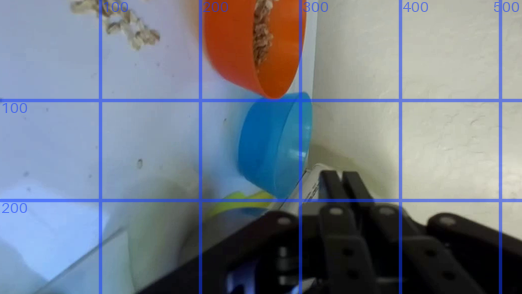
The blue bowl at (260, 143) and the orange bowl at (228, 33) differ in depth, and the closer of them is the orange bowl.
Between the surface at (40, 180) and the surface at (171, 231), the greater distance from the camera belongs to the surface at (171, 231).
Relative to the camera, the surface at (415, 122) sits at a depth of 61.5 centimetres.
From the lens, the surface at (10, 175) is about 17.1 centimetres away.
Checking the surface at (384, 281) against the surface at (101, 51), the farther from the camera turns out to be the surface at (101, 51).
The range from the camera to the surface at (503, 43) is 51.8 centimetres.
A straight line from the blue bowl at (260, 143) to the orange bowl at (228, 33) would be 12.4 centimetres long.
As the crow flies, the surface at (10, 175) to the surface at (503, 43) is 59.7 centimetres.
